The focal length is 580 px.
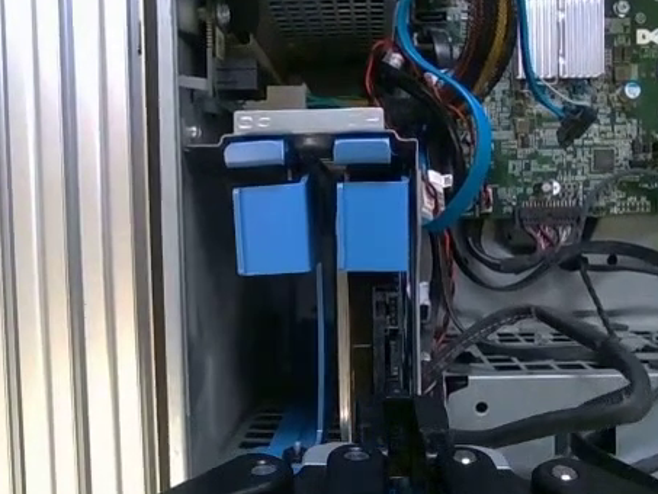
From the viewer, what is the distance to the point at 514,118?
11.44 inches

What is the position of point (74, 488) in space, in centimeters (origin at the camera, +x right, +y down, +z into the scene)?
(-15.0, 14.3, 34.5)

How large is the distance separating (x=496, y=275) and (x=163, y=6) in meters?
0.216

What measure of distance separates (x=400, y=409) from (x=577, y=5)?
9.18 inches

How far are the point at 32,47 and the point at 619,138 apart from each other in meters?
0.327

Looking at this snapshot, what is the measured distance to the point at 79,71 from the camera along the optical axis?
0.330 meters

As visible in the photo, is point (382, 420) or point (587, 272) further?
point (587, 272)

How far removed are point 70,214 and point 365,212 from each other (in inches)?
9.11

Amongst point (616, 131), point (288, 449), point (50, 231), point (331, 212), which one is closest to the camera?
point (331, 212)

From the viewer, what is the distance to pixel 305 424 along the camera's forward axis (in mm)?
230

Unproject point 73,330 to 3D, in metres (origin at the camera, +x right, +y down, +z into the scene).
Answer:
(-0.148, 0.049, 0.339)

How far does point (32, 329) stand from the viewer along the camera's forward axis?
1.117ft

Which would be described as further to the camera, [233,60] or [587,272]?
[587,272]

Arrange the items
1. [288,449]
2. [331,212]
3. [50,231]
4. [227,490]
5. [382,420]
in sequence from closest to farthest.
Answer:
[227,490] → [382,420] → [331,212] → [288,449] → [50,231]

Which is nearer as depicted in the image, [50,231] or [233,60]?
[233,60]

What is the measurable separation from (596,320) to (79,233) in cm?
29.3

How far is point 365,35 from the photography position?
0.252 metres

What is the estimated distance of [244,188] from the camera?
0.170 metres

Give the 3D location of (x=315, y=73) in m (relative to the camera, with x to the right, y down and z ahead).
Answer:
(-0.007, -0.090, 0.297)

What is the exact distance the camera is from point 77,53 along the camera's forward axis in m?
0.330

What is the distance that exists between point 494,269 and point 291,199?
0.163m

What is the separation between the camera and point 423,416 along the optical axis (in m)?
0.142

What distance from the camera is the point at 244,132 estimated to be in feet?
0.554
